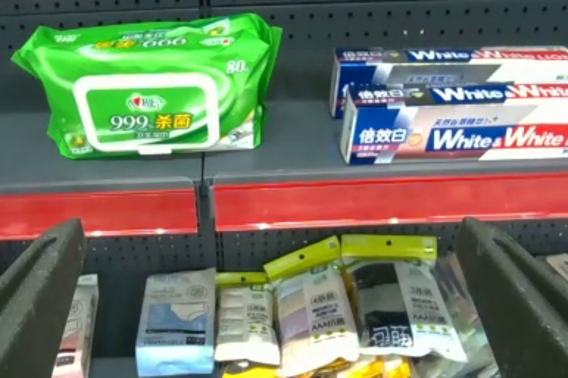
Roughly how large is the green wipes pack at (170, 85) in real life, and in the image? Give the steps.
True size ≈ 18.4 cm
Edge pixels: (46, 93), (268, 80)
Size in pixels = √((268 - 46)² + (93 - 80)²) = 222 px
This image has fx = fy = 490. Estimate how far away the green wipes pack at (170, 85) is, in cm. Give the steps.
Distance from the camera = focal length · true size / size in pixels = 490 · 18.4 / 222 = 40.6 cm
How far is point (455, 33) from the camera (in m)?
0.632
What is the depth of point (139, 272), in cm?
89.5
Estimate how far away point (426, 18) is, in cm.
62.1
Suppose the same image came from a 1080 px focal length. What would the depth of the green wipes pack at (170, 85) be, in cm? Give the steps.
Distance from the camera = focal length · true size / size in pixels = 1080 · 18.4 / 222 = 89.5 cm
